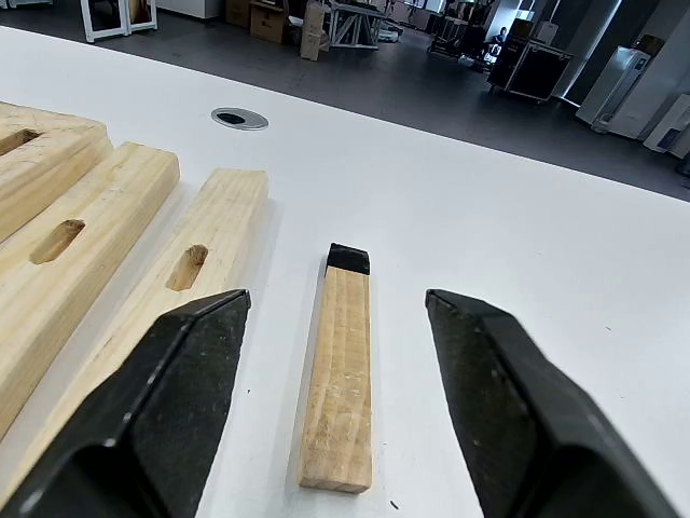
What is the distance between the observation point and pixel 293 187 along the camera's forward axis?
0.270 m

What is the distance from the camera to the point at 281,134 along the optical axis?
0.343 m

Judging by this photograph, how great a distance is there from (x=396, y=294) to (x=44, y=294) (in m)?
0.166

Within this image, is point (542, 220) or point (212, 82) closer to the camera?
point (542, 220)

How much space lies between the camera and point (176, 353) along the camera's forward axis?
0.063m

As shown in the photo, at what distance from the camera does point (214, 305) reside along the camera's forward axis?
0.272 ft

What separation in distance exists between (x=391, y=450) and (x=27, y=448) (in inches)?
5.03

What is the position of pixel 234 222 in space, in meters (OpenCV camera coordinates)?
(-0.057, -0.031, 0.178)

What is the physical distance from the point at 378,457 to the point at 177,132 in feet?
1.007

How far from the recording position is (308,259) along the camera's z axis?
0.207 m

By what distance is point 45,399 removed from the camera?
0.384 feet

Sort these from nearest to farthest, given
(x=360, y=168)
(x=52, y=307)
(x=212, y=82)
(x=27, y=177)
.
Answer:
(x=52, y=307) → (x=27, y=177) → (x=360, y=168) → (x=212, y=82)

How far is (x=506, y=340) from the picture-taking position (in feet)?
0.213

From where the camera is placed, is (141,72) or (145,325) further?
(141,72)

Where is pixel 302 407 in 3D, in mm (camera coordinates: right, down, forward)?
(-16, 53, 138)

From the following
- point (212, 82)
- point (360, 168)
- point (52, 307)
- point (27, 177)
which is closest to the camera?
point (52, 307)

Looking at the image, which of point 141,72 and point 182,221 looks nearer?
point 182,221

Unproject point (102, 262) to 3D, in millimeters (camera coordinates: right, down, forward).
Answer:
(-106, -8, 147)

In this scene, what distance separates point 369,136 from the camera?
401 millimetres

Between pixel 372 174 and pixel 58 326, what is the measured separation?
27.4cm

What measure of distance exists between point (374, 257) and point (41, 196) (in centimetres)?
19.4

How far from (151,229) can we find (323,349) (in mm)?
126

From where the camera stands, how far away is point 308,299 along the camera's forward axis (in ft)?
0.599
